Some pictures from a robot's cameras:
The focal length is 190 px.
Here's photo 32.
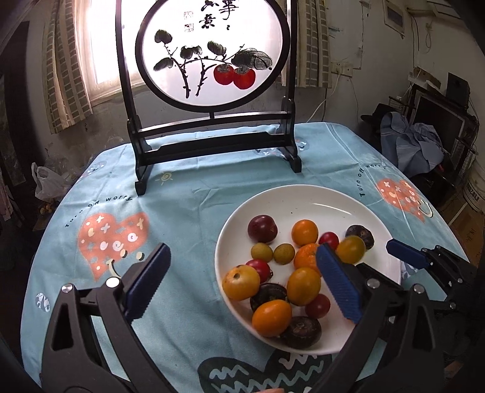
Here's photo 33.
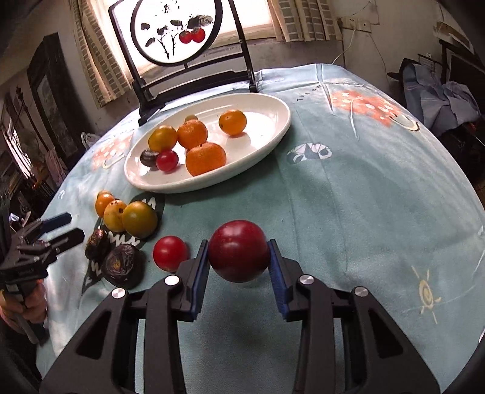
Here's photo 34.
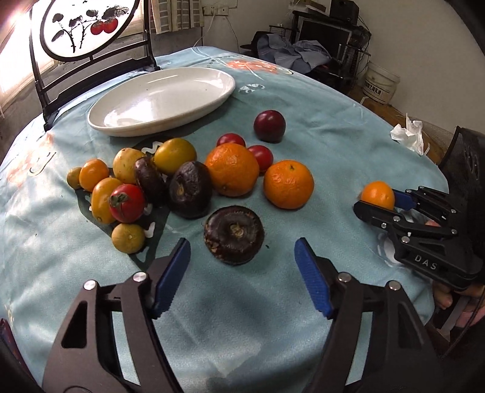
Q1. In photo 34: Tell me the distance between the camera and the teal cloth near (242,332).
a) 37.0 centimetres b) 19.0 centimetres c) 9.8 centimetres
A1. c

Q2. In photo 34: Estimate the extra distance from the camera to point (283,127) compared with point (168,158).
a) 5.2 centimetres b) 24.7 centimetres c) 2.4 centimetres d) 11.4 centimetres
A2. a

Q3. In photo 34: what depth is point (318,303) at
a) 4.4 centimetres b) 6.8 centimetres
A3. b

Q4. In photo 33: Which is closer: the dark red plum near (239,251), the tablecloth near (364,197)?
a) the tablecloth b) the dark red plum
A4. b

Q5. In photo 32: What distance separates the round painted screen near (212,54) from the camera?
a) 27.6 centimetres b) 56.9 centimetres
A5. a

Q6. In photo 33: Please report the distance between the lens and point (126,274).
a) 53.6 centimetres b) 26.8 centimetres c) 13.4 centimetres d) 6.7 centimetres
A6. c

